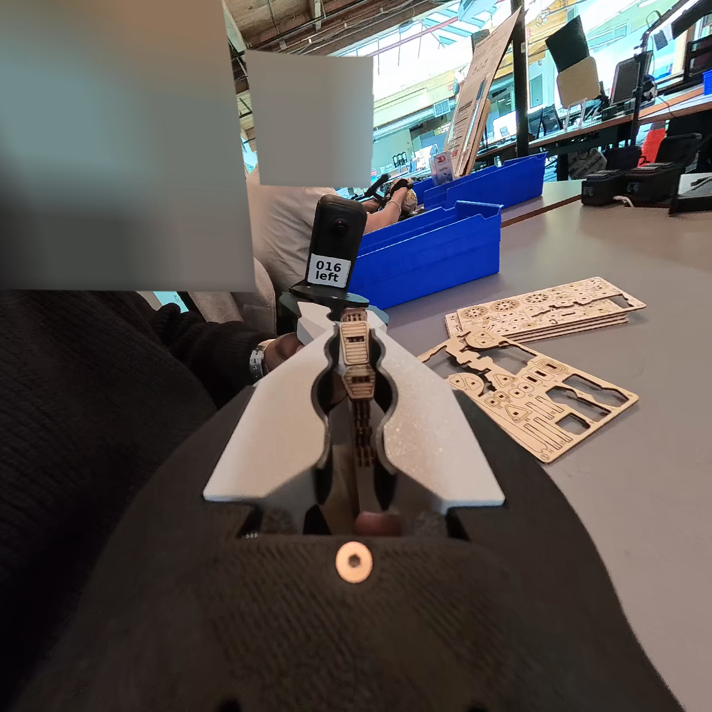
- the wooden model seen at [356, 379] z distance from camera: 0.153 metres
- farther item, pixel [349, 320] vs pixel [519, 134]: pixel [519, 134]
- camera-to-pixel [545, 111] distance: 4.541 metres
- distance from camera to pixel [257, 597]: 0.046 metres
